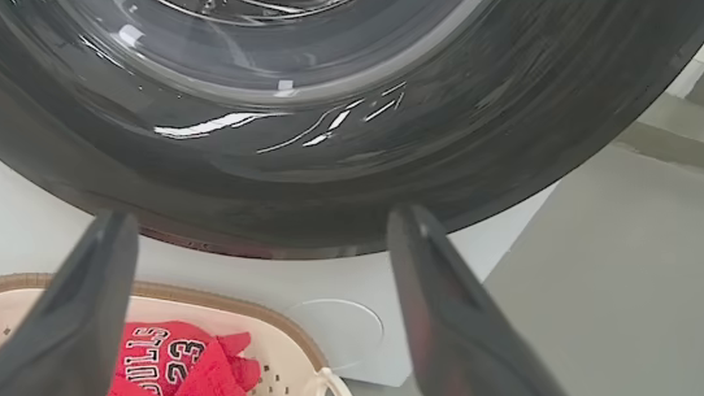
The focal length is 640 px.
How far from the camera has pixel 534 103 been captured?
41.7cm

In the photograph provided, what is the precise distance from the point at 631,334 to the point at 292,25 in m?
0.768

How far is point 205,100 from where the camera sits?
423 millimetres

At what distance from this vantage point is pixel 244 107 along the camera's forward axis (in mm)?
429

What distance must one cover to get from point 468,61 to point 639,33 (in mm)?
98

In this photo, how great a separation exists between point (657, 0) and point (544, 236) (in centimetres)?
71.6

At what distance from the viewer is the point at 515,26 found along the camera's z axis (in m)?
0.405

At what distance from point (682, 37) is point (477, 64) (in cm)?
11.3

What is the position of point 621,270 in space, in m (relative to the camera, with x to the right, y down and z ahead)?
(0.433, 0.117, 1.092)

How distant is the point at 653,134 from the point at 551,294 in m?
0.710

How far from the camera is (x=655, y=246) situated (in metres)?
1.213

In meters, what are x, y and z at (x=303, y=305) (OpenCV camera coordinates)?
(-0.042, 0.092, 0.545)

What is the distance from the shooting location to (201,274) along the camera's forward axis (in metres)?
0.523

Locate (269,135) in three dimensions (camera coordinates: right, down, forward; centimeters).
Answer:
(-5.7, -4.3, 43.1)

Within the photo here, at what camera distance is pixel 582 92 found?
1.325ft

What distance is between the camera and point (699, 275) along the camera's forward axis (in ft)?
3.962

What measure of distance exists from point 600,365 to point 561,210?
0.327m

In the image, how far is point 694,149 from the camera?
60.49 inches
